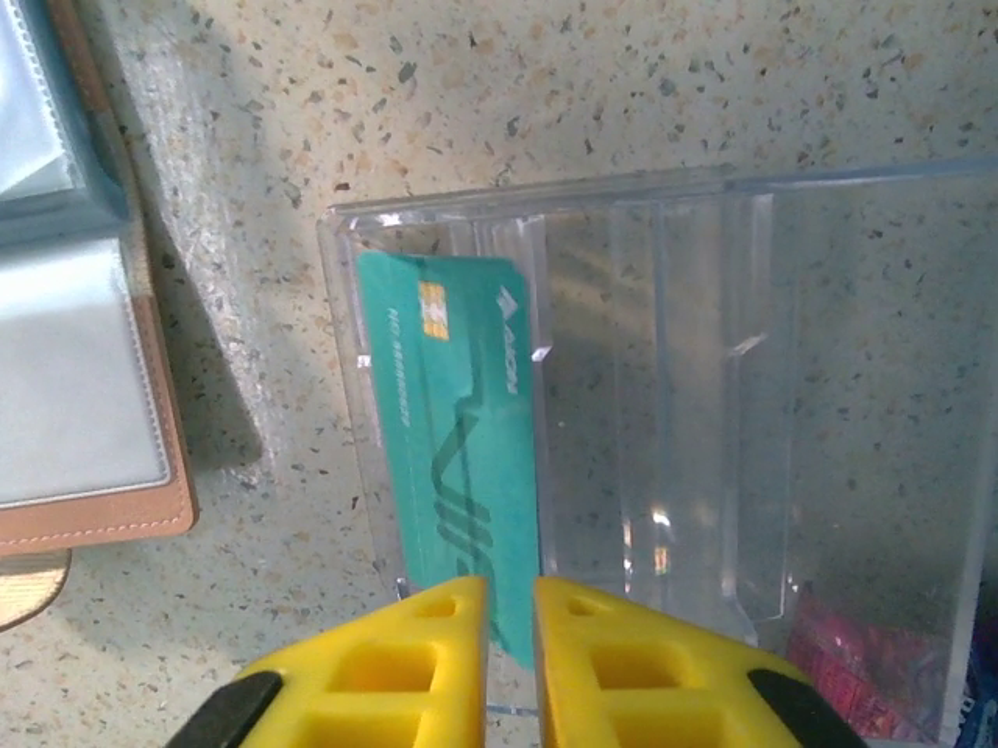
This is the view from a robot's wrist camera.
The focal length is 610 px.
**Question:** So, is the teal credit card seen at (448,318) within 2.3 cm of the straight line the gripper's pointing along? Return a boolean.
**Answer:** False

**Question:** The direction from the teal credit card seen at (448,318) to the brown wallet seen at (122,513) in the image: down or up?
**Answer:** Down.

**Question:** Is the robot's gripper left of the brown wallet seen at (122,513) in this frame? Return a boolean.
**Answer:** False

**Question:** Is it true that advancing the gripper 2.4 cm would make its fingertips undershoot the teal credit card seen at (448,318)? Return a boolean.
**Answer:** True

